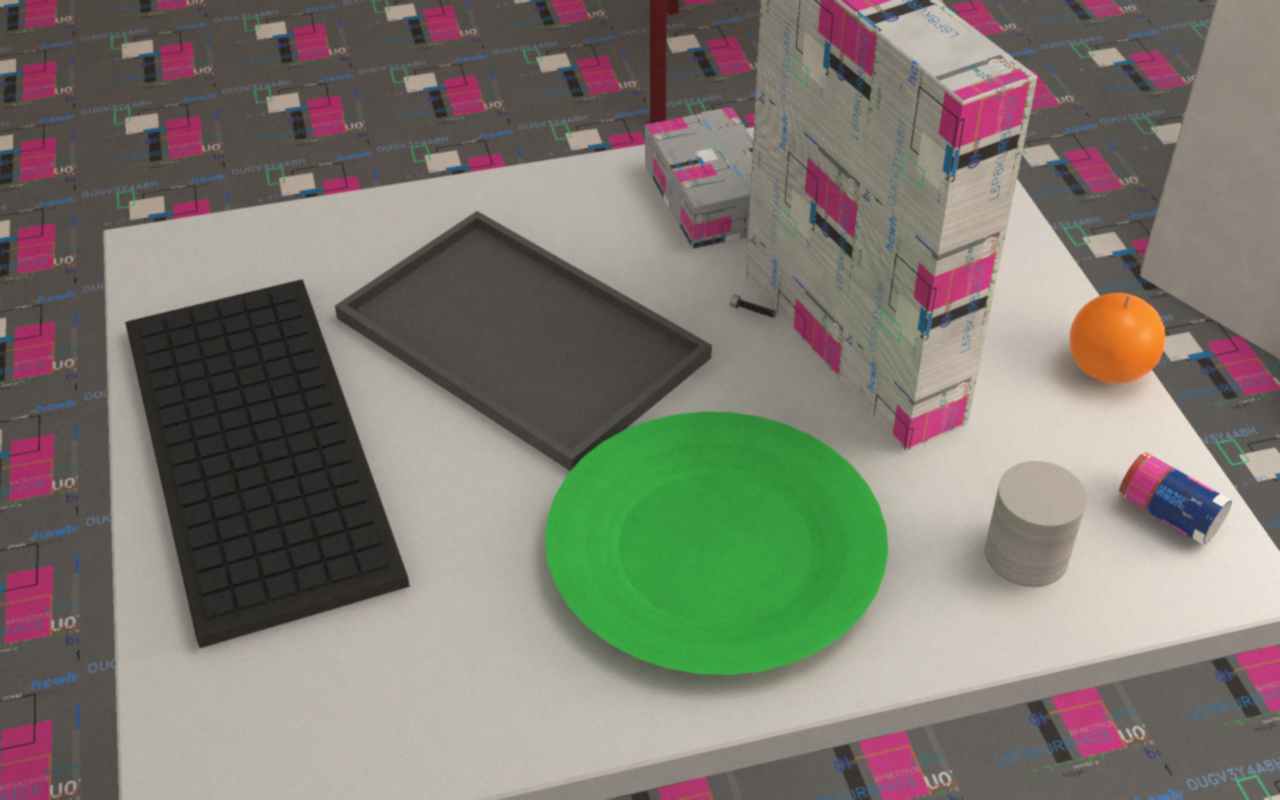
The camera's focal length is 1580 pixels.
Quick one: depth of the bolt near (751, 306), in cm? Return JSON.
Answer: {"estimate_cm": 115.7}
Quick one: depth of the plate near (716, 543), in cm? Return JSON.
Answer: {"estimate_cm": 100.1}
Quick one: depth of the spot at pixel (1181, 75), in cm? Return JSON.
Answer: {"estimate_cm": 280.5}
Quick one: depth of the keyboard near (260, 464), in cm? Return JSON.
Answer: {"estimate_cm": 103.9}
